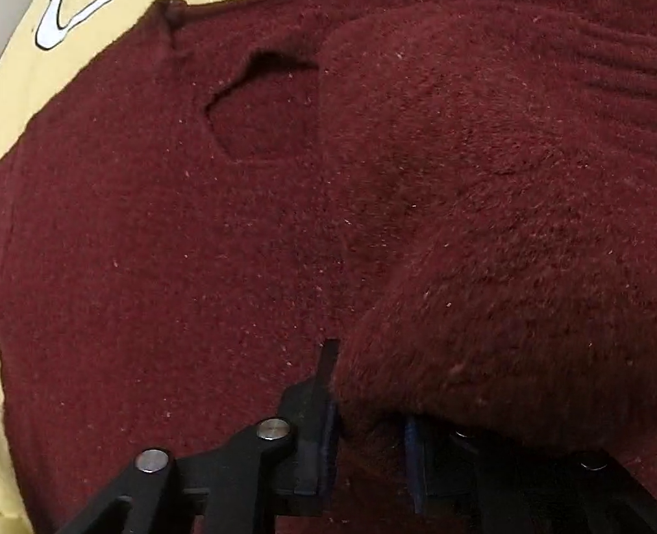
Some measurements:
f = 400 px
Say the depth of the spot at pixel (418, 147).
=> About 0.094 m from the camera.
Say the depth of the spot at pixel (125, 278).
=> About 0.171 m from the camera.
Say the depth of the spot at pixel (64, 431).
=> About 0.181 m from the camera.
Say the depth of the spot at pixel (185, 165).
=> About 0.166 m from the camera.
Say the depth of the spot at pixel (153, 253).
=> About 0.165 m from the camera.
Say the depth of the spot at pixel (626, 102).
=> About 0.099 m from the camera.
